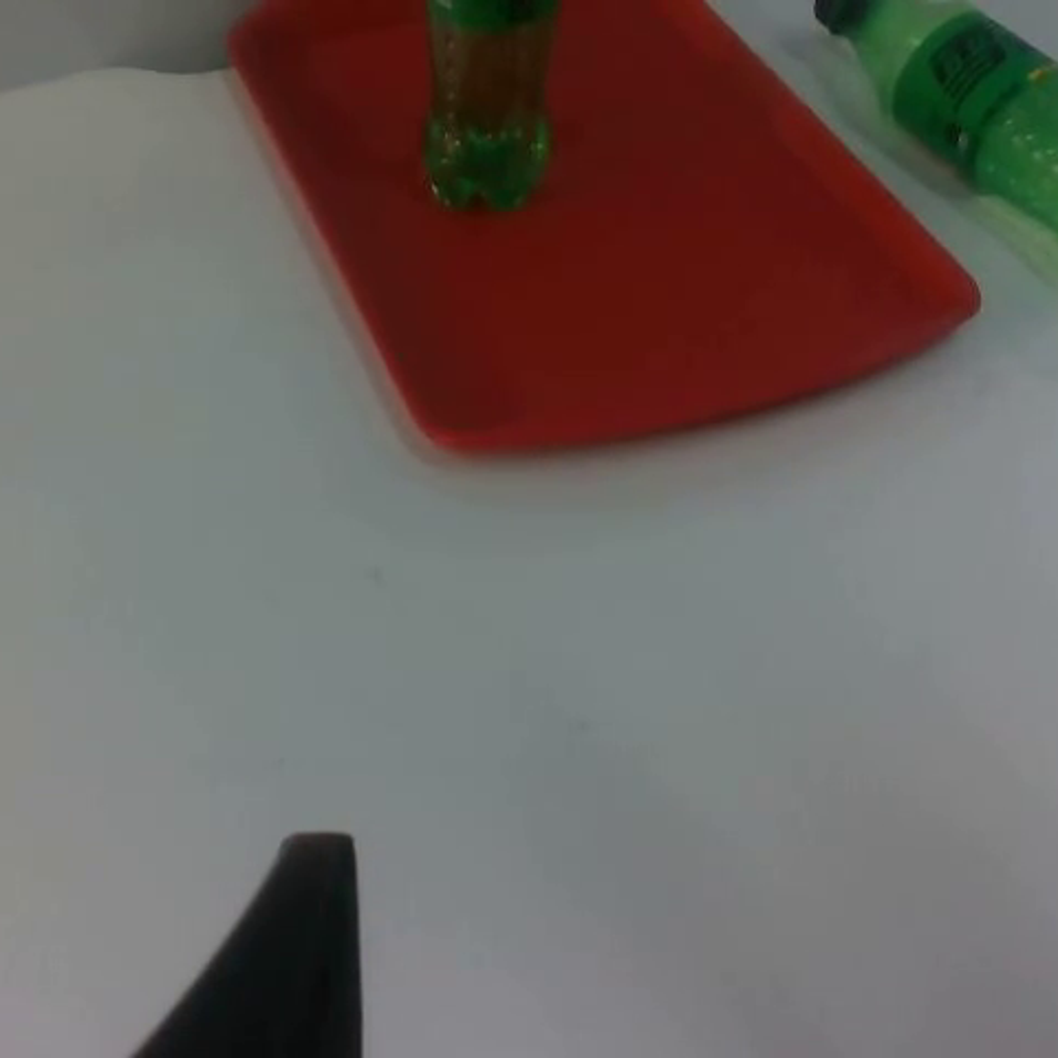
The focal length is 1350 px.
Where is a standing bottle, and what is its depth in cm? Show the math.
Pixel: (486, 111)
Endpoints: (429, 103), (544, 106)
Size in pixels = √((544 − 429)² + (106 − 103)²) = 115 px
Physical size ≈ 5.2 cm
Depth = focal length × physical size ÷ size in pixels = 1350 × 5.2 ÷ 115 = 61.0 cm
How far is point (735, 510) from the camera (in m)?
0.53
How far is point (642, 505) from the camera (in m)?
0.53
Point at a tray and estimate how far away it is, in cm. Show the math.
Pixel: (673, 309)
Endpoints: (316, 227), (922, 227)
Size in pixels = 922 − 316 = 606 px
Physical size ≈ 27.4 cm
Depth = focal length × physical size ÷ size in pixels = 1350 × 27.4 ÷ 606 = 61.0 cm
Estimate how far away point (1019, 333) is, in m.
0.59
